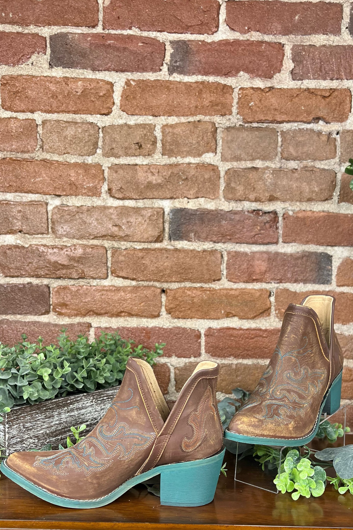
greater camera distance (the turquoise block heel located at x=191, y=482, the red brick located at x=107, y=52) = the red brick
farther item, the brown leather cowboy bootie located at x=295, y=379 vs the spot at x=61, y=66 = the spot at x=61, y=66
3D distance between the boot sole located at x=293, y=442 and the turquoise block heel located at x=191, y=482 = 14.4 cm
